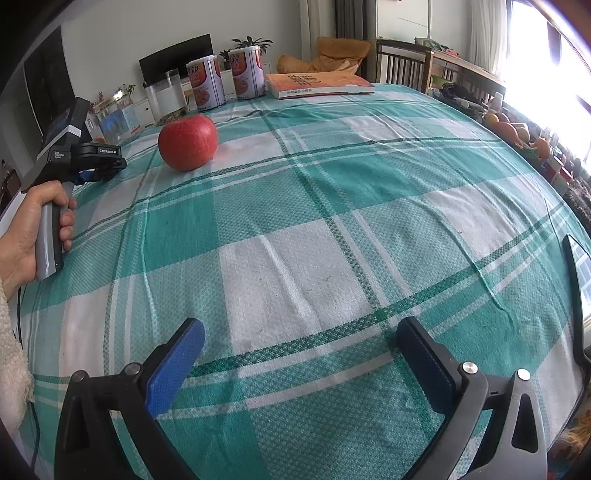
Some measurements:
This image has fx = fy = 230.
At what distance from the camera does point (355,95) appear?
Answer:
The depth is 364 millimeters.
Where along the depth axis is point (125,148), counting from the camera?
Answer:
Estimated at 329 millimeters.
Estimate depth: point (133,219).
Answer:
About 178 millimeters from the camera.
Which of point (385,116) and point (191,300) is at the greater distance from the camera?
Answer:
point (385,116)
